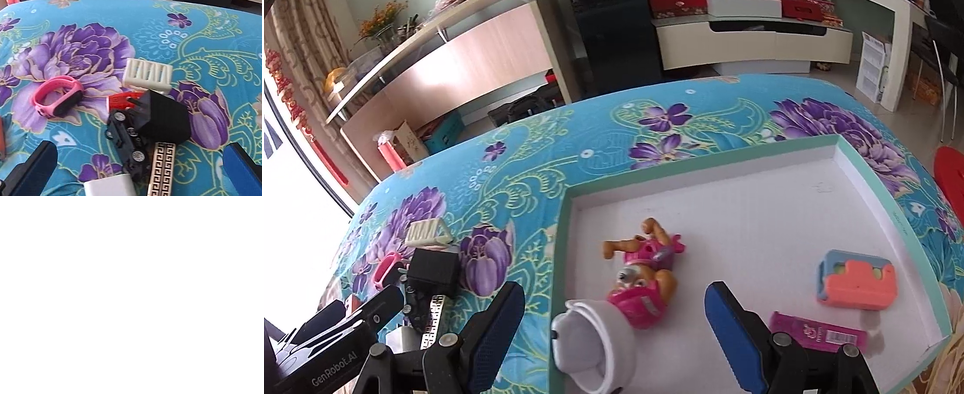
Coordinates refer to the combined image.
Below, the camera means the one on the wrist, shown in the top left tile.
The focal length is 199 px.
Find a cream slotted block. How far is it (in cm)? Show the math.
Position in the image: (149, 74)
Opposite edges: (124, 72), (171, 78)
Size in the image = √((171 − 124)² + (78 − 72)²) = 47 px
Real size ≈ 4.9 cm
Depth = focal length × real size ÷ size in the image = 199 × 4.9 ÷ 47 = 20.7 cm
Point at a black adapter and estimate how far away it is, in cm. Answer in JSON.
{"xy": [164, 118], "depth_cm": 17.6}
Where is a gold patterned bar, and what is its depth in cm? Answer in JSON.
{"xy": [161, 183], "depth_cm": 16.1}
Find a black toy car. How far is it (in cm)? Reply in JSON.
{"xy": [129, 144], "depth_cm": 17.3}
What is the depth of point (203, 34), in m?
0.311
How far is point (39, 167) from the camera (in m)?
0.083
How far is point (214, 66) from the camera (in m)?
0.271
